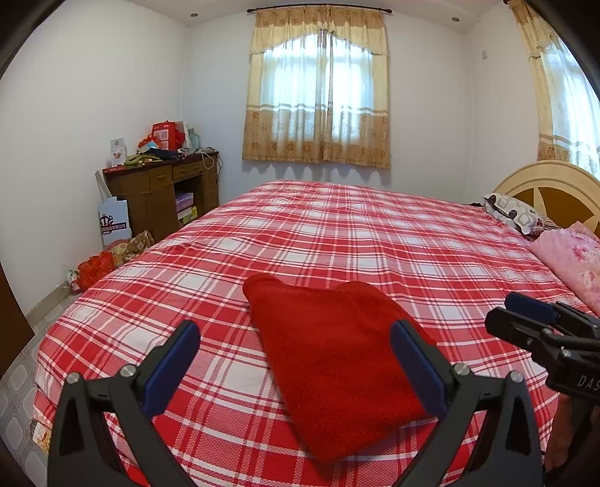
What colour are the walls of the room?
White

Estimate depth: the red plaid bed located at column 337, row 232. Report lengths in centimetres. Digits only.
67.0

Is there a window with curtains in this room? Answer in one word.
Yes

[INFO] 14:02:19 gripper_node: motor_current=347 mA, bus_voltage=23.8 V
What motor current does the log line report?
347 mA

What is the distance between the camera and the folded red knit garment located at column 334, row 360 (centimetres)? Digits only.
22.6

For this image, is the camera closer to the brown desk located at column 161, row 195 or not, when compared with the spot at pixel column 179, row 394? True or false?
false

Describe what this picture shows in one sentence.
A gripper is held over a bed with a checked cover and a folded red cloth on it, in a bedroom with a cluttered wooden desk and curtained windows.

